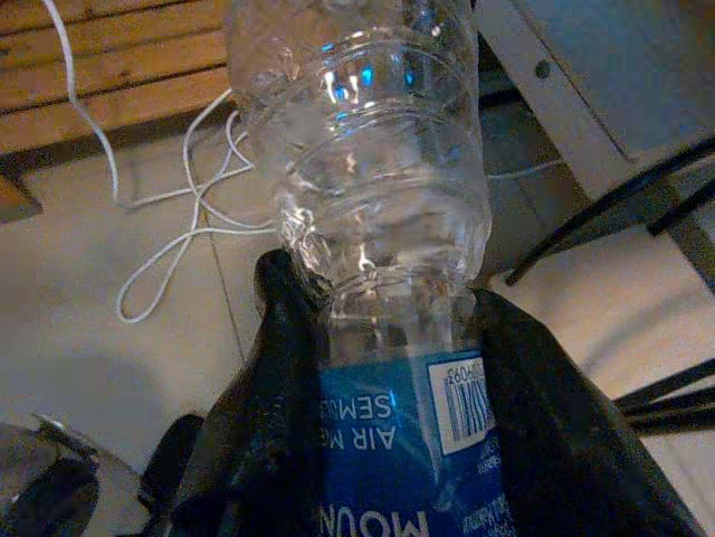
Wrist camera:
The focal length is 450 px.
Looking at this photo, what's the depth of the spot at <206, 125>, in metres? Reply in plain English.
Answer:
In this image, the depth of the spot at <206, 125> is roughly 0.787 metres.
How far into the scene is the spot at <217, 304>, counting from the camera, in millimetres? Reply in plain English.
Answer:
From the viewpoint of this photo, the spot at <217, 304> is 665 millimetres away.
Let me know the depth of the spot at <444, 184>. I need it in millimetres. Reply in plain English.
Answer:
The depth of the spot at <444, 184> is 84 millimetres.
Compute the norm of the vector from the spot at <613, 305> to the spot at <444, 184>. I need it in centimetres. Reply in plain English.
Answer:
The vector from the spot at <613, 305> to the spot at <444, 184> has a length of 68.4 centimetres.
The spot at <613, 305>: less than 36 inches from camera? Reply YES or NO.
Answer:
YES
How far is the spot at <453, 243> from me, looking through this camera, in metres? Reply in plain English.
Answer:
The camera is separated from the spot at <453, 243> by 0.082 metres.
